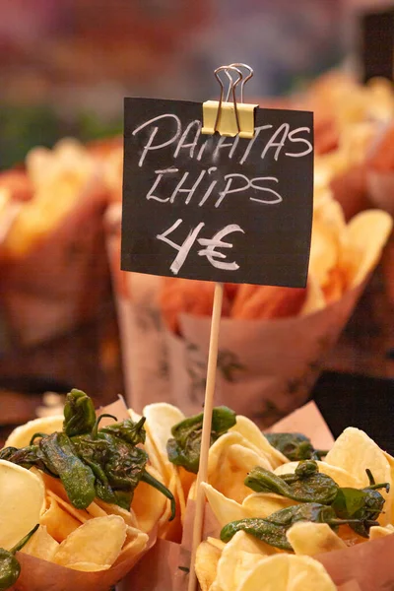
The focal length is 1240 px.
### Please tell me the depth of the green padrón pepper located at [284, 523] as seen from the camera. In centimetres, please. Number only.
57.4

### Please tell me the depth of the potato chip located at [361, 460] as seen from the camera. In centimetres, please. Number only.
61.9

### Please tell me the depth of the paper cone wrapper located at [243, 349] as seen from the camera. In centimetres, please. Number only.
87.6

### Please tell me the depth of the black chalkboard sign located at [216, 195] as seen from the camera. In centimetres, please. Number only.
60.3

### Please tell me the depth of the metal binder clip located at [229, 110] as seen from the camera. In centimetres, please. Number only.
59.0

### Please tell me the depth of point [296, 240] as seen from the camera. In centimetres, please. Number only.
59.7

